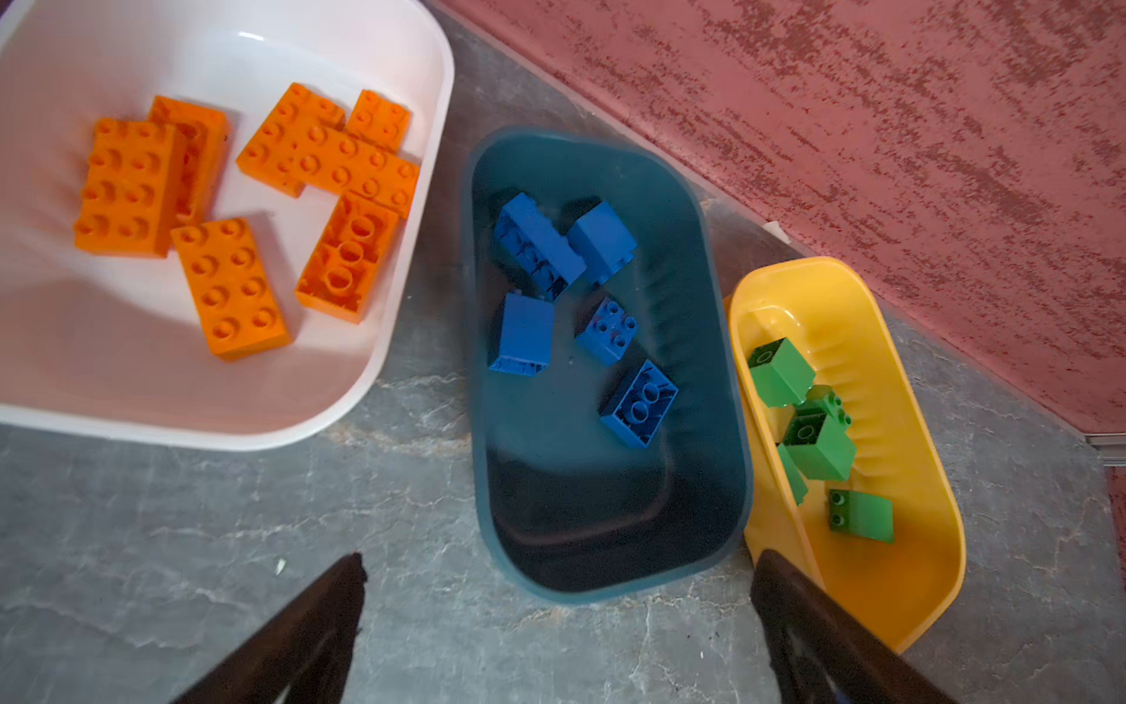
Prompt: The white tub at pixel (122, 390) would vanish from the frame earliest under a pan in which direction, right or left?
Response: Right

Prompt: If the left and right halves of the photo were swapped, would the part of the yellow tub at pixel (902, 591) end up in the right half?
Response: No

